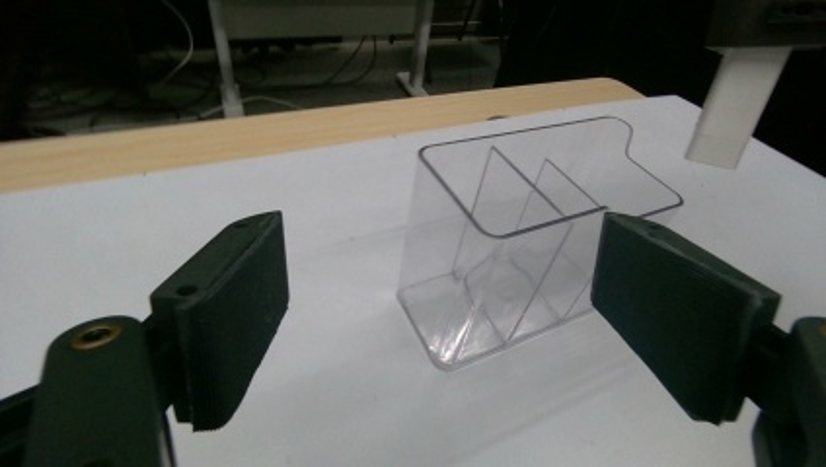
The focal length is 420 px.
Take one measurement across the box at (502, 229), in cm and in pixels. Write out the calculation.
Real span ≈ 14.7 cm
Endpoints: (400, 276), (643, 166)
Span in pixels = √((643 − 400)² + (276 − 166)²) = 267 px
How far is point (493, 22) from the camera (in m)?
2.344
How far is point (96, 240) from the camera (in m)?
0.258
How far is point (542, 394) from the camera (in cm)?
22.2
